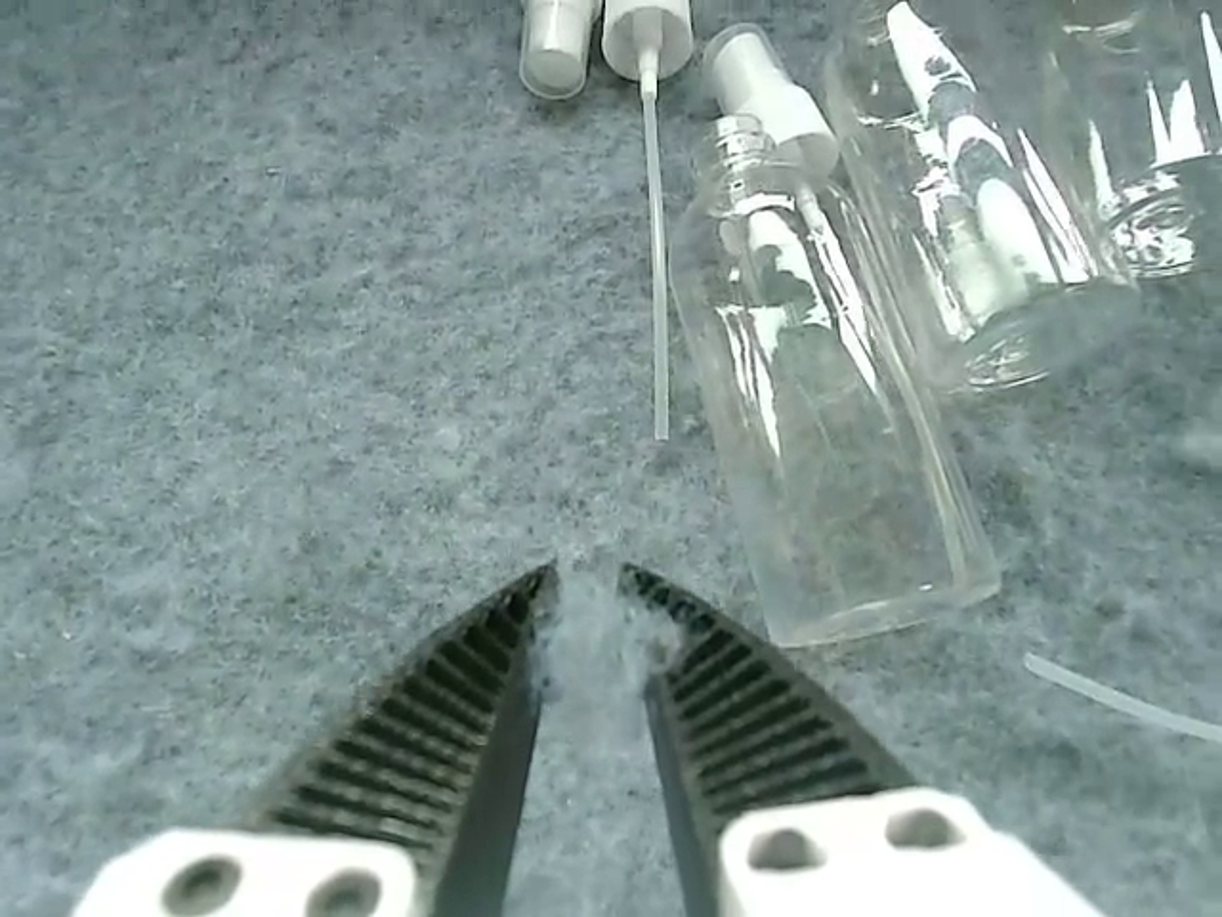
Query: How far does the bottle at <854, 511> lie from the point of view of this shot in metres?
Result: 0.182
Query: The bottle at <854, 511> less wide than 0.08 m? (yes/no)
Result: Yes.
